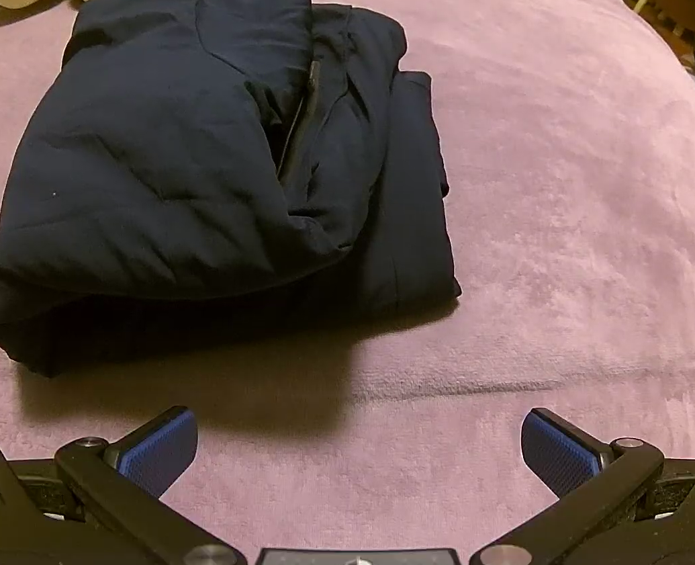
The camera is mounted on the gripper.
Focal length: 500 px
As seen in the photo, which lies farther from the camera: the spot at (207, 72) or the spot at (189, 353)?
spot at (189, 353)
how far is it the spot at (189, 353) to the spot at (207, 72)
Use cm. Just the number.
15.6
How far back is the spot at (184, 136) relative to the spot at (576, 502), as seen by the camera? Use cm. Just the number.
14.1
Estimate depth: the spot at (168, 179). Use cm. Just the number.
20.3
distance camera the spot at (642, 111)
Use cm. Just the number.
43.0
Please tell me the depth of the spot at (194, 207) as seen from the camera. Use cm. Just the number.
19.8
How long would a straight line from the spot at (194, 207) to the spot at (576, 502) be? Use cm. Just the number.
17.6
